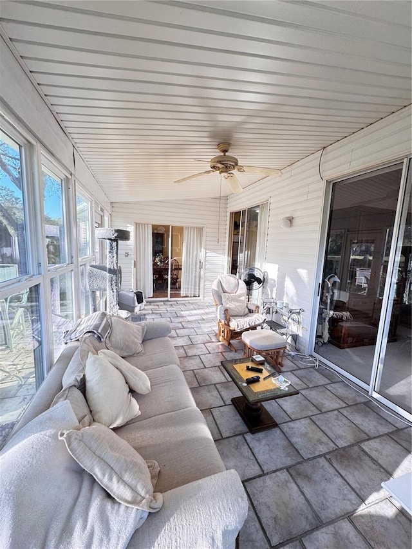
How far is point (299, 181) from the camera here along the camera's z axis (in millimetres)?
3549

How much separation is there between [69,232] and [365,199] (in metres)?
3.61

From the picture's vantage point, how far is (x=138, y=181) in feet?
13.7

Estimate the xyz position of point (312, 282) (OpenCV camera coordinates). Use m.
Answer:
(1.55, 0.11, 3.24)

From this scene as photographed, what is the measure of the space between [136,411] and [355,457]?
174 centimetres

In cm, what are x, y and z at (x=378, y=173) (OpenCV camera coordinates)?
(198, -116, 255)

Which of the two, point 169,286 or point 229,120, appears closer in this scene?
point 229,120

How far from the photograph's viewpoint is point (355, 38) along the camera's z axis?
1334 mm

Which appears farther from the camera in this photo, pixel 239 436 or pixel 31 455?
pixel 239 436

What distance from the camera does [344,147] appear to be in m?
2.76

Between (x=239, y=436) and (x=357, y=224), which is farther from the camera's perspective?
(x=357, y=224)

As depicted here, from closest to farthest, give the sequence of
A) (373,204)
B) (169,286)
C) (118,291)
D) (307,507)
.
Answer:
(307,507)
(373,204)
(118,291)
(169,286)

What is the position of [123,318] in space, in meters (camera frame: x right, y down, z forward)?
(-1.09, 0.58, 2.96)

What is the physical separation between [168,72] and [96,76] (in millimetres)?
519

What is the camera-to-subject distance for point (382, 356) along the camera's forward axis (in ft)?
8.00

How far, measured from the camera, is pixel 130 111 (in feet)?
6.61

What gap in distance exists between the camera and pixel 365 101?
78.1 inches

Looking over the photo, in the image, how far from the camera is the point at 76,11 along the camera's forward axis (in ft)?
3.69

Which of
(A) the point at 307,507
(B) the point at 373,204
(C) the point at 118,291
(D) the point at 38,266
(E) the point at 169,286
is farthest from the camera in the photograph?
(E) the point at 169,286

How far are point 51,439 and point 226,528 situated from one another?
0.75 meters

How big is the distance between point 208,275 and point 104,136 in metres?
4.48

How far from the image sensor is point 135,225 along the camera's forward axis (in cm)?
595

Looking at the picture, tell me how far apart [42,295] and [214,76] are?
2078 millimetres
